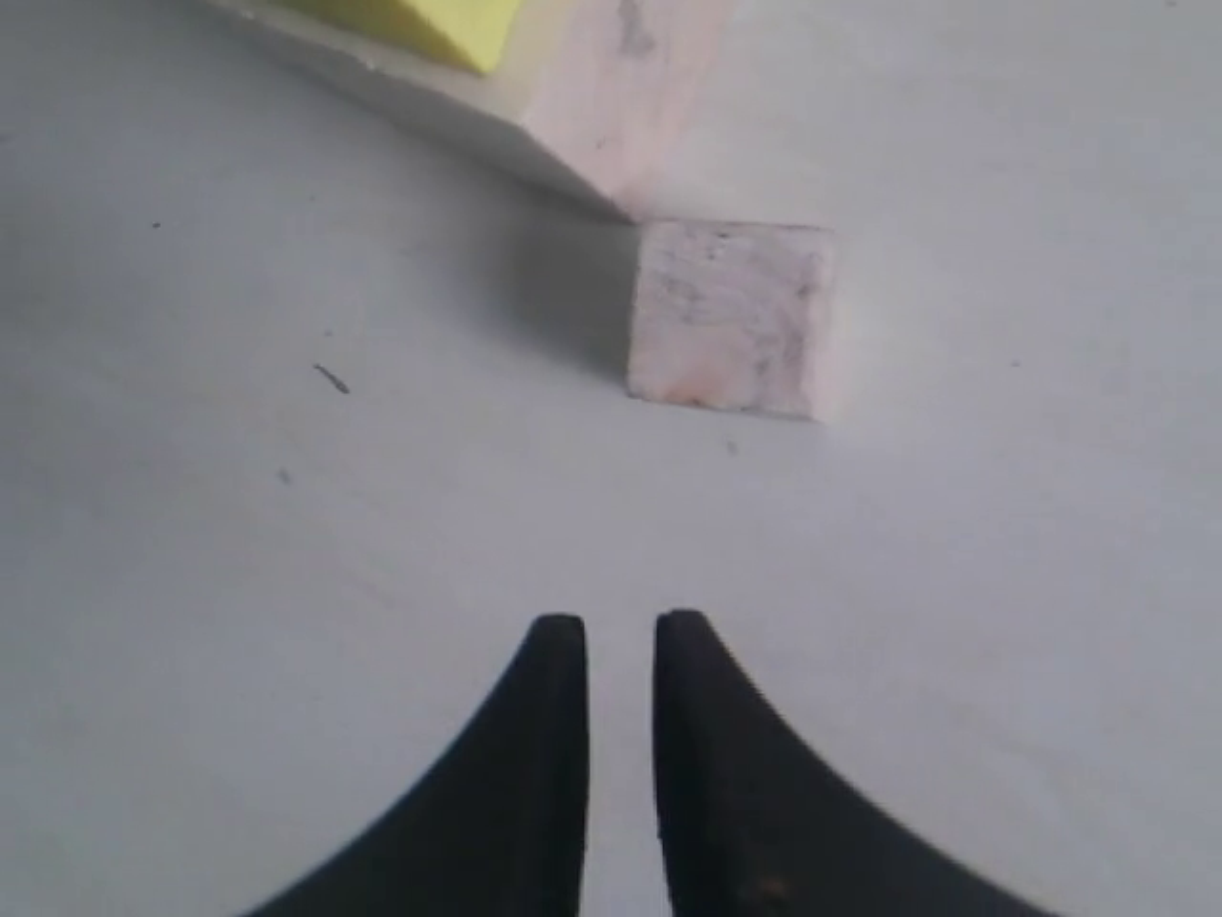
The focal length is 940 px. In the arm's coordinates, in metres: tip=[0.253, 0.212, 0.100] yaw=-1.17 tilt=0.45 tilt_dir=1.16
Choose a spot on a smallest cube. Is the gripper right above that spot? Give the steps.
Smallest cube: at (732, 310)
Where the gripper would land: (754, 542)
Error right in the picture ≈ 0.000 m
Error up in the picture ≈ 0.053 m
Picture right, in the arm's axes = (cos(yaw), sin(yaw)) = (cos(-1.17), sin(-1.17)) = (0.390, -0.921)
Picture up, in the arm's axes = (-sin(yaw), cos(yaw)) = (0.921, 0.390)
Move = error right × picture right + error up × picture up = 0.000 × (0.390, -0.921) + 0.053 × (0.921, 0.390) = (0.049, 0.021) m
Target = tip + move = (0.253, 0.212) + (0.049, 0.021) = (0.302, 0.233) m
Distance to move = √(0.049² + 0.021²) = 0.053 m
Lined up (within 0.02 m)? 0.053 ≥ 0.02, so no
